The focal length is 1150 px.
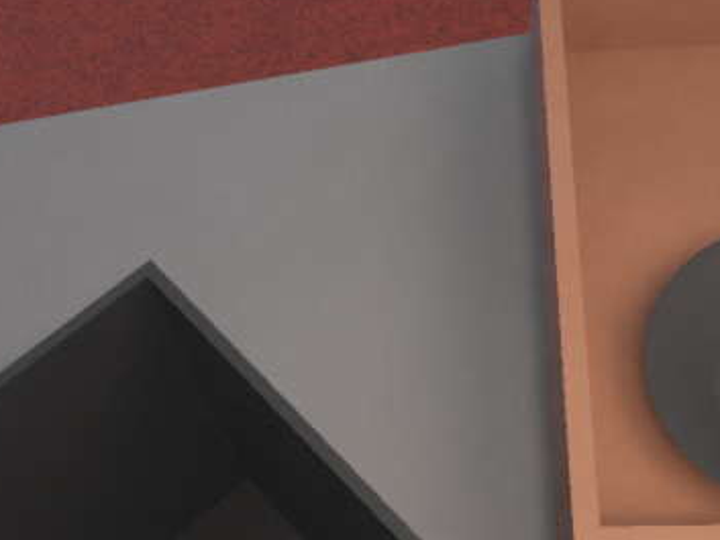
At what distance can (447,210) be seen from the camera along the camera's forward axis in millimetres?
565

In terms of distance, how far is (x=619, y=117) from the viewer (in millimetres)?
581

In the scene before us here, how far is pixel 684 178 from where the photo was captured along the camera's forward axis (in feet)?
1.829

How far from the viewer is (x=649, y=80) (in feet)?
1.939

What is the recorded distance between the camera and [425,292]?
21.32 inches
